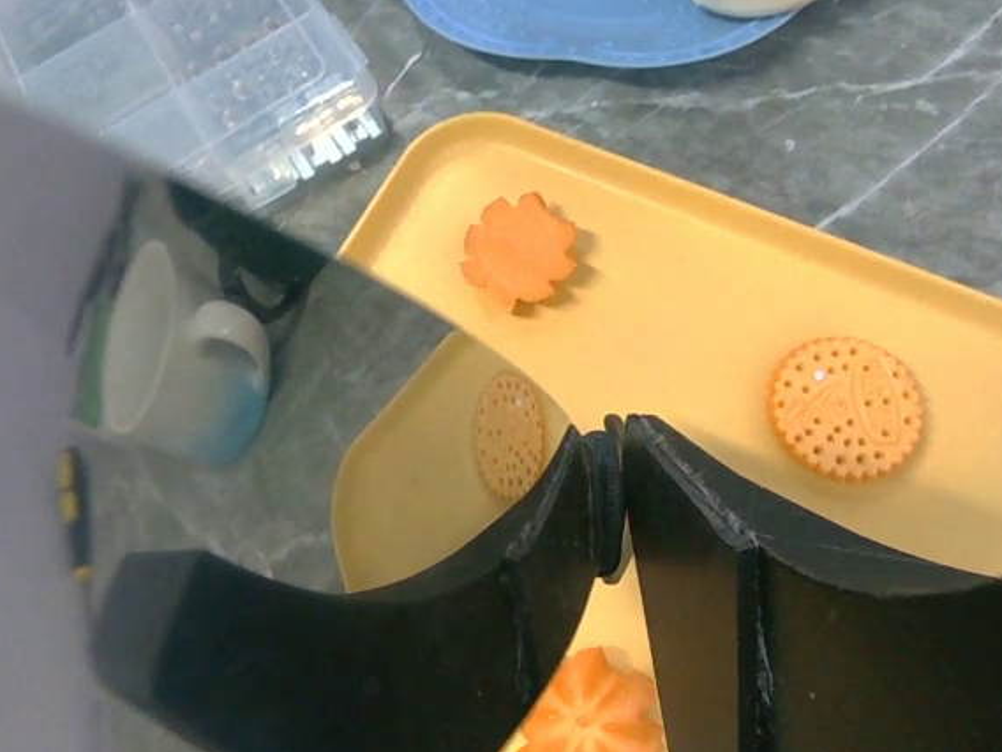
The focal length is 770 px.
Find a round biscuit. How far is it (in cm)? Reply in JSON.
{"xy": [847, 410], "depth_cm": 24.6}
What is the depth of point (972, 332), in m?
0.26
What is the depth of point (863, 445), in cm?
24.2
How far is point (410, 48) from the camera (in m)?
0.34
